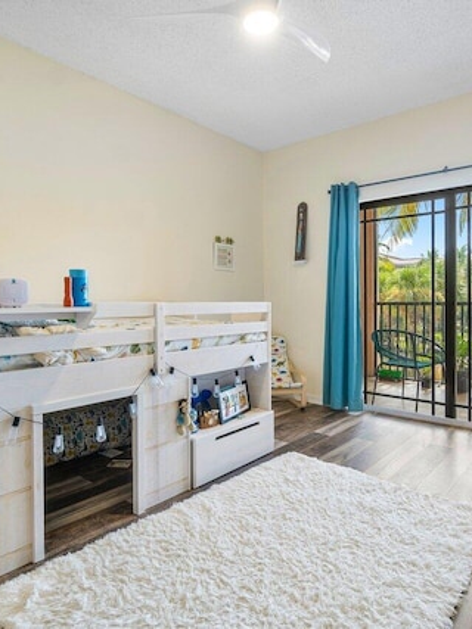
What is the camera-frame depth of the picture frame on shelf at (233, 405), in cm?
255.0
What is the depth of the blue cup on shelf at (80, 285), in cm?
168.2
